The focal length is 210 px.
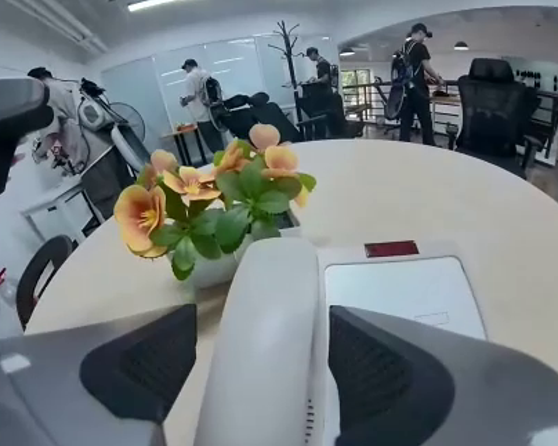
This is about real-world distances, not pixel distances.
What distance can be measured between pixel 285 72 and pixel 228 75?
50.30 inches

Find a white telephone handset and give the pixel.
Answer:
[271, 326]

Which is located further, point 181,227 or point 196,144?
point 196,144

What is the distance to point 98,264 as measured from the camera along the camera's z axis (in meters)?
0.309

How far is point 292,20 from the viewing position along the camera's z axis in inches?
134.85

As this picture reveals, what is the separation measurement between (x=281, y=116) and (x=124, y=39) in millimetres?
3777

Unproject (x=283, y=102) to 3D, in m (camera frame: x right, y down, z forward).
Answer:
(0.134, -2.707, 4.268)

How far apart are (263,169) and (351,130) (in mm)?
2307

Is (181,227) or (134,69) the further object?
(134,69)

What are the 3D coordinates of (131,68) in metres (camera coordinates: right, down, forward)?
(-2.776, -2.910, 2.796)

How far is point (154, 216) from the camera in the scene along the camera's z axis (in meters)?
0.158

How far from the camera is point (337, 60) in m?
4.208

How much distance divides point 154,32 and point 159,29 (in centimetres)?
12.0

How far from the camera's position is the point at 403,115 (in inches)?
90.90

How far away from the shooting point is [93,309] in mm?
225

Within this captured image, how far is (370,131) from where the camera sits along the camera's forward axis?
3781 mm

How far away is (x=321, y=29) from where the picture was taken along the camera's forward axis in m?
3.727

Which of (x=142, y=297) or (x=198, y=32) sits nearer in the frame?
(x=142, y=297)
